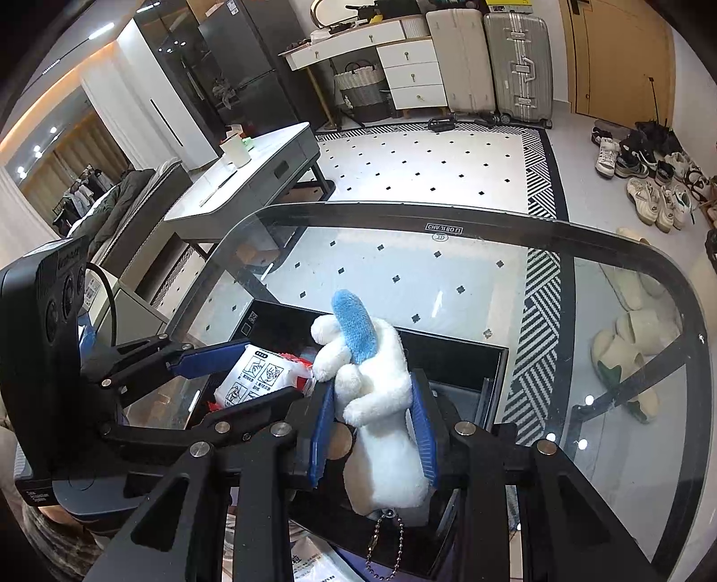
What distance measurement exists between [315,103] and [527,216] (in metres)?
2.127

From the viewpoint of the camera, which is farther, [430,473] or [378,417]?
[378,417]

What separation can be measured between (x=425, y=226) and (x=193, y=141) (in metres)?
3.235

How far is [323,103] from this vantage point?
5.379ft

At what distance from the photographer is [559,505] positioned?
1.66 inches

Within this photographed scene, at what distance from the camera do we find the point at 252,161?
853 millimetres

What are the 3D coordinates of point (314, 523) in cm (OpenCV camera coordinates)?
(-2.9, 10.8, 10.6)

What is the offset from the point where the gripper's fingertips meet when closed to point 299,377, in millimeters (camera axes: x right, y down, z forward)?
(-41, 1, 17)

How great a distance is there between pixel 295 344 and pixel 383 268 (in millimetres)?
180

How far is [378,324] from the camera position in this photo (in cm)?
12.8

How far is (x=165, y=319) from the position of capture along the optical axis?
600 mm

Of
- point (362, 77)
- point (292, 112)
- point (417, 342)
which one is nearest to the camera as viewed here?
point (417, 342)

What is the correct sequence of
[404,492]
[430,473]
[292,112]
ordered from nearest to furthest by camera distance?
1. [430,473]
2. [404,492]
3. [292,112]

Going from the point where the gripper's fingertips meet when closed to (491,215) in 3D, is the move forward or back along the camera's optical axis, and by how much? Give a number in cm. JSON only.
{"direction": "forward", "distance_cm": 14.1}

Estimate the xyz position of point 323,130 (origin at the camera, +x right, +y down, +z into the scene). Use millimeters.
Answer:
(-372, -1383, 1774)

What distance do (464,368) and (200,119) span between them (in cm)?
311.0

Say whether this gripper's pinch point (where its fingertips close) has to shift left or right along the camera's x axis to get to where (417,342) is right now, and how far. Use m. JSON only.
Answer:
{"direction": "right", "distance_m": 0.024}

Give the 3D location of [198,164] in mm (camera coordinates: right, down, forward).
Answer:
(-2072, -1737, 2466)

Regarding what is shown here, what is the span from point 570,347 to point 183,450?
0.475m

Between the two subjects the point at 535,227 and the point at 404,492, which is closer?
the point at 404,492

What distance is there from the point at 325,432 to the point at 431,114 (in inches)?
74.72

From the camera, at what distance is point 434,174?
1.048m

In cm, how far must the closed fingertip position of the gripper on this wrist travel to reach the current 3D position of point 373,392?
2.4

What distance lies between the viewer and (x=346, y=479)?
0.328 ft

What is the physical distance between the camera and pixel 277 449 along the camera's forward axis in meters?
0.070

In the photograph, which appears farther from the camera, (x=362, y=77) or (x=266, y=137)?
(x=362, y=77)

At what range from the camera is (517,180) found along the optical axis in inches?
35.48
